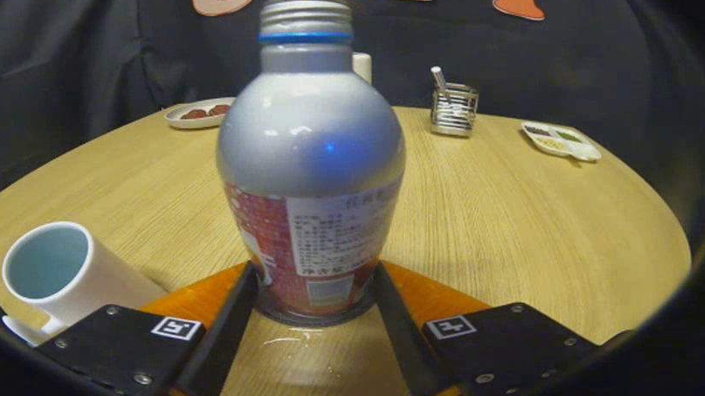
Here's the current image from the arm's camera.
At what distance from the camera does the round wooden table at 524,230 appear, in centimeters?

It's roughly 25.2 centimeters from the lens.

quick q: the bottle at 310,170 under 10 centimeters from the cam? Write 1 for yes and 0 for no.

1

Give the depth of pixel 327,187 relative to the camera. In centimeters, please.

About 8.3 centimeters from the camera.

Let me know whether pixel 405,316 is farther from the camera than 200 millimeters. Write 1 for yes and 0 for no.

0

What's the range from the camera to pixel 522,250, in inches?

About 8.9 inches from the camera.

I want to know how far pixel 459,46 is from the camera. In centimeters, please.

That's 58.7 centimeters.

